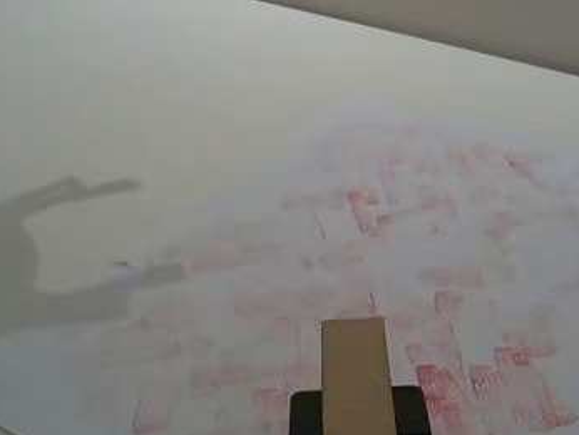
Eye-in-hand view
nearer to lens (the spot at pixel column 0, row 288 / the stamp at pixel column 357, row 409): stamp at pixel column 357, row 409
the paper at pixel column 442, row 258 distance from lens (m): 0.284
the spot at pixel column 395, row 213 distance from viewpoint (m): 0.314
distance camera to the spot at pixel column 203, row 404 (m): 0.217
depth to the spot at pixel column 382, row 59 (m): 0.492
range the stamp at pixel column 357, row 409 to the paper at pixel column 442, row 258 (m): 0.140
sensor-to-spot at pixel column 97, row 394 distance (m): 0.222
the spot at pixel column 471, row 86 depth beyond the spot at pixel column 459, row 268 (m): 0.172
